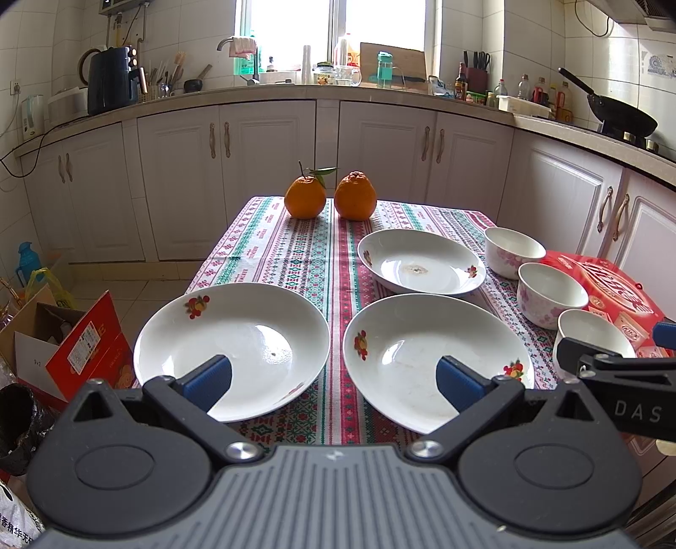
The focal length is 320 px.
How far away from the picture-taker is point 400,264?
45.4 centimetres

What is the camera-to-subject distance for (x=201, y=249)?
131.8 centimetres

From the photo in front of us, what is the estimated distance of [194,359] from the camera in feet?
0.911

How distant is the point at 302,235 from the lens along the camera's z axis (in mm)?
525

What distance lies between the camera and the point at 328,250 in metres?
0.487

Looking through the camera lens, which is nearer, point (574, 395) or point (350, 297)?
point (574, 395)

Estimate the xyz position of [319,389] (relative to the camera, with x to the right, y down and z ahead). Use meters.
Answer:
(-0.013, 0.091, 0.263)

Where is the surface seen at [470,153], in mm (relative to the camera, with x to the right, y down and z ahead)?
(560, -543, 1137)

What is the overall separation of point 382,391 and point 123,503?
23.8 cm

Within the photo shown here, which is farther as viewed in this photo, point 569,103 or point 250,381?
point 569,103

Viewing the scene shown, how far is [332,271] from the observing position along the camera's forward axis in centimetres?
43.0

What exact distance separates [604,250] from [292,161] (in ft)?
3.708

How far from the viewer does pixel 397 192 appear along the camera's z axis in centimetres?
123.3

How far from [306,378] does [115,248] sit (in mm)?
1494

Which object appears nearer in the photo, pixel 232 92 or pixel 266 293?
pixel 266 293

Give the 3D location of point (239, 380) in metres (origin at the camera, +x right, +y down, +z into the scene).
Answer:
(-0.085, 0.086, 0.263)

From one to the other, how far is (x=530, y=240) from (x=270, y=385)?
465 mm

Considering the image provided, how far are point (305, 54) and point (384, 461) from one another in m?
1.651

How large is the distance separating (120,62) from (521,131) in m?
1.718

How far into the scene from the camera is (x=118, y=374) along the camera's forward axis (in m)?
0.745

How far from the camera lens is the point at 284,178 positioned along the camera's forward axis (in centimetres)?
117.8

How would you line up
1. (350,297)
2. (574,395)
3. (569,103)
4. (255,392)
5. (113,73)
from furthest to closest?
(569,103), (113,73), (350,297), (255,392), (574,395)

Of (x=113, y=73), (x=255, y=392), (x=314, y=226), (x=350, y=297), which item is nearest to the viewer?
(x=255, y=392)
